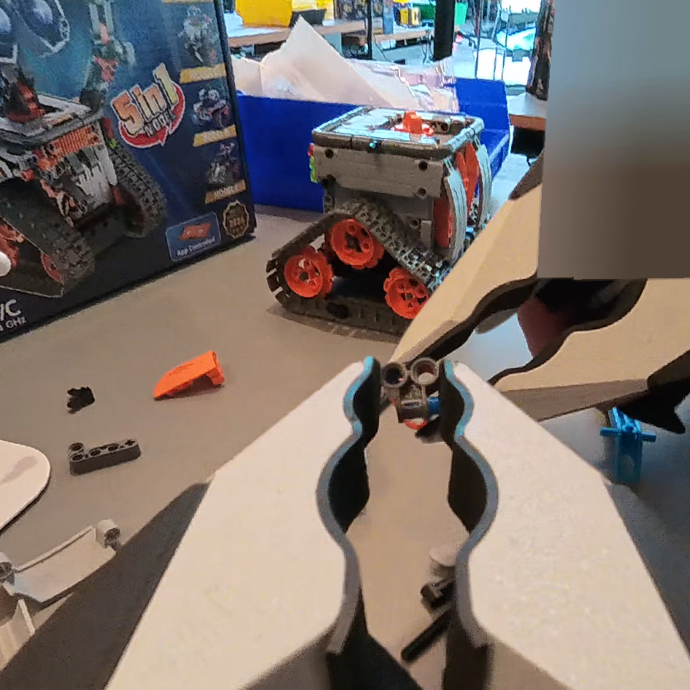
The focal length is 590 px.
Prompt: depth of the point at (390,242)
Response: The point at (390,242) sits about 38.4 centimeters away.

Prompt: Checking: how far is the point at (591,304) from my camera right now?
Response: The point at (591,304) sits about 20.2 centimeters away.

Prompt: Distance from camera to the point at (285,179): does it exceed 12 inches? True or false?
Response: true

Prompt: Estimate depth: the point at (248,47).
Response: It's roughly 274.5 centimeters from the lens.

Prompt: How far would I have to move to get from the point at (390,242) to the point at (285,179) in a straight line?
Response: Looks like 27.5 centimeters.

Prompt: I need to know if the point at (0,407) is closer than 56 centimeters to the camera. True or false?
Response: true

